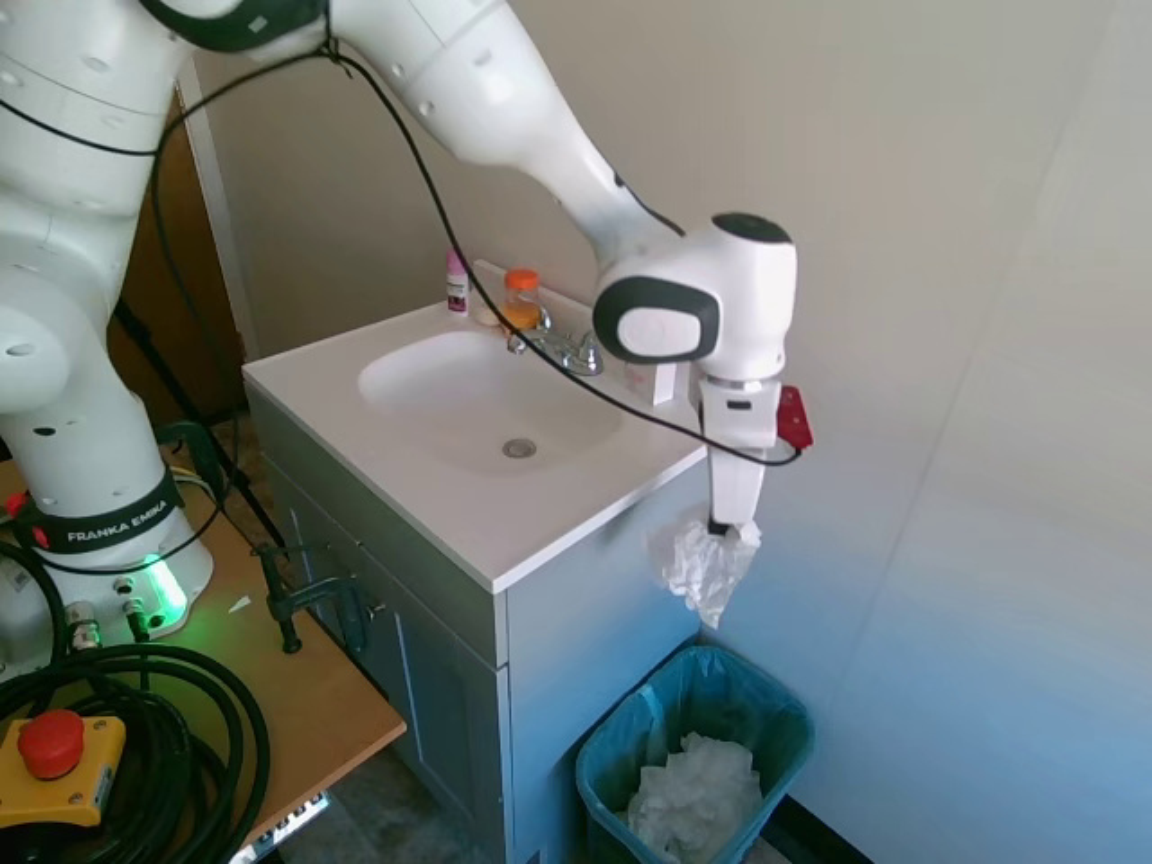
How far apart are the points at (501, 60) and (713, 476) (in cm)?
37.4
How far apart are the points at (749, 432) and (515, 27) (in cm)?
36.6
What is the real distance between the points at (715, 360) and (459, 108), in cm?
29.6
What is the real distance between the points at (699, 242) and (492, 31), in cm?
22.4
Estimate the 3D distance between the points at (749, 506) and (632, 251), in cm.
25.4
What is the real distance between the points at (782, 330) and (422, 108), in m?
0.34
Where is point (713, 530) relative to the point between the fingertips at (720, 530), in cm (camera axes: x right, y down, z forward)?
-1.0, -0.1, -0.9
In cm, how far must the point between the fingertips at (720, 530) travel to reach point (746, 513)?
14.8
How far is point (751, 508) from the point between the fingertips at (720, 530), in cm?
15.3
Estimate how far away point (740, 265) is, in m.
0.58
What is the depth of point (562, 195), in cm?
66.1
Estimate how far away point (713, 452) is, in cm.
62.9
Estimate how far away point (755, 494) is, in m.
0.63
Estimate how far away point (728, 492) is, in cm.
63.5
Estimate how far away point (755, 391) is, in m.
0.64
